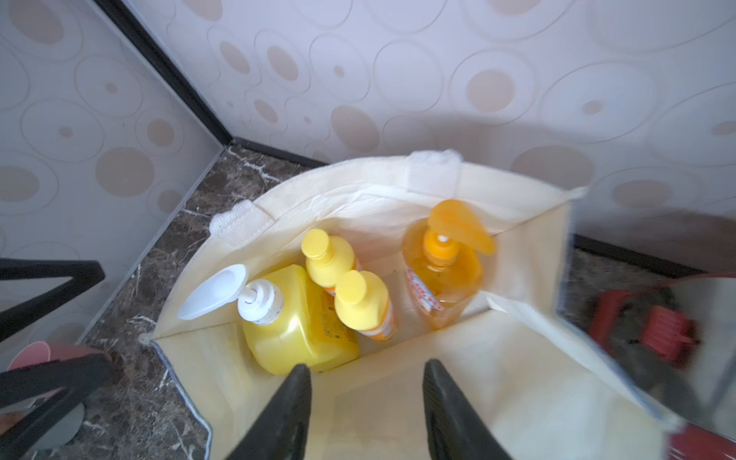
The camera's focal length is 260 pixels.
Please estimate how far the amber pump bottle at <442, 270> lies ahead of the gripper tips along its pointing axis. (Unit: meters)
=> 0.149m along the approach axis.
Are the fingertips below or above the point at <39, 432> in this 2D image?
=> In the 2D image, the fingertips are above the point at <39, 432>.
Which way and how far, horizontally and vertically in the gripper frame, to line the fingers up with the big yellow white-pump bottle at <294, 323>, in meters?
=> You'd move 0.067m to the left and 0.089m down.
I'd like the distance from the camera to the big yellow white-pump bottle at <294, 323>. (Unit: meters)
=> Looks like 0.235m.
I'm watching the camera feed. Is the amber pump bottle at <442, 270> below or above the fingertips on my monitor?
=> The amber pump bottle at <442, 270> appears above the fingertips in the frame.
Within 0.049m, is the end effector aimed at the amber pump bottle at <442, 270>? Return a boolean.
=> False
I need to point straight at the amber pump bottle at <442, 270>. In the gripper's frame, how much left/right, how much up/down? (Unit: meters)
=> Shift 0.074m to the right and 0.061m down.
